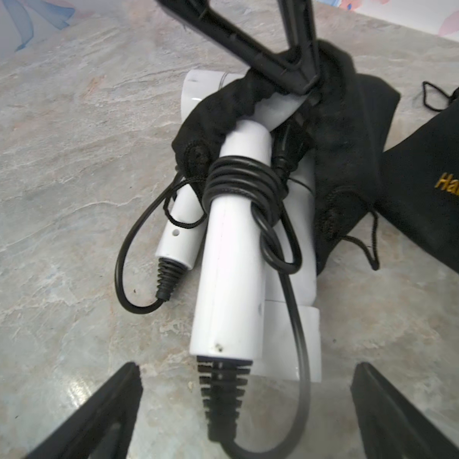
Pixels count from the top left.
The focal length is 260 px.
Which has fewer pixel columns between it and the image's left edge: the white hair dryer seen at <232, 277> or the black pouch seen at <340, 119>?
The white hair dryer.
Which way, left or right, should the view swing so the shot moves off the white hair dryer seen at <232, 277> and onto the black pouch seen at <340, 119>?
Right.
